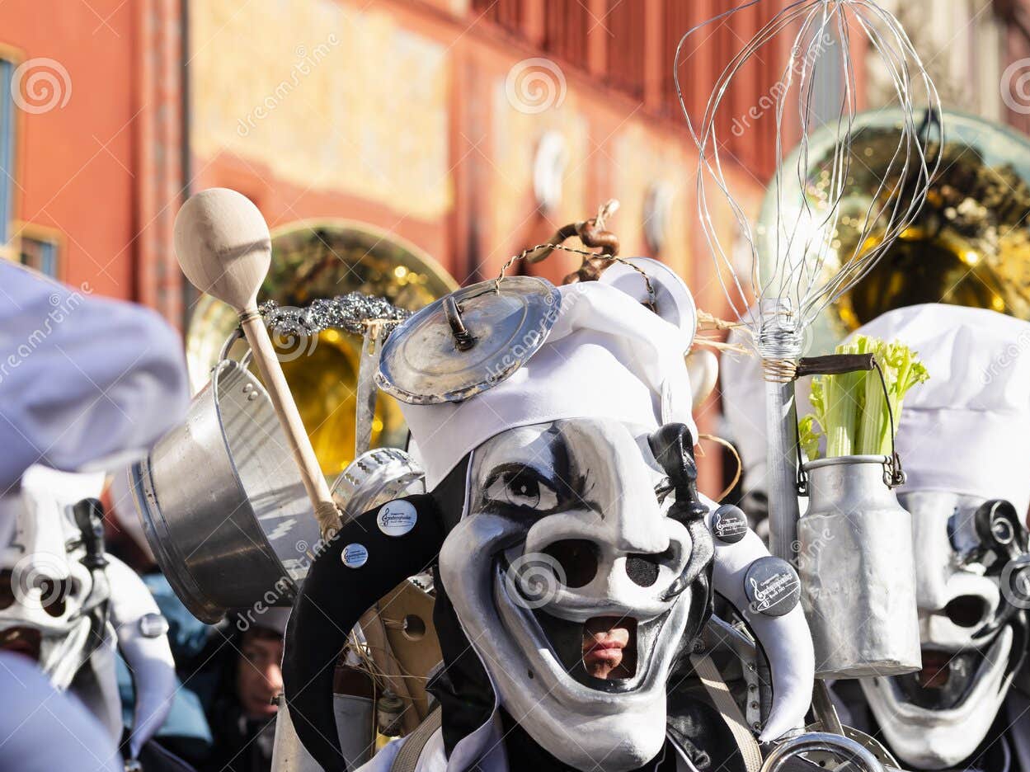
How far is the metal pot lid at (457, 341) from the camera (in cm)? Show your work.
Opposite edges: (378, 385), (561, 295)
Real span ~ 32.3 cm
Span in the image = sqrt((561 - 378)**2 + (385 - 295)**2) = 204 px
Focal length ~ 3960 px
Distance from the camera = focal length * real span / span in the image = 3960 * 32.3 / 204 = 627.0 cm
